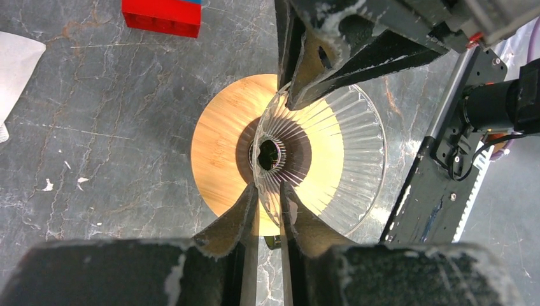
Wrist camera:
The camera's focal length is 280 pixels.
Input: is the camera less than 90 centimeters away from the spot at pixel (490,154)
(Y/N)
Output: Y
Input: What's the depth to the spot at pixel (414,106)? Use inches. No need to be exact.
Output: 15 inches
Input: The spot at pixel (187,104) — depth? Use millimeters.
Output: 273 millimeters
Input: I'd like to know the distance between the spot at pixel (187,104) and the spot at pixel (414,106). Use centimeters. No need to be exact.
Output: 30 centimeters
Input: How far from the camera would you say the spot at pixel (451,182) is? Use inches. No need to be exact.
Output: 16 inches
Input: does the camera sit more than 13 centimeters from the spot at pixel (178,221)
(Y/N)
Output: Y
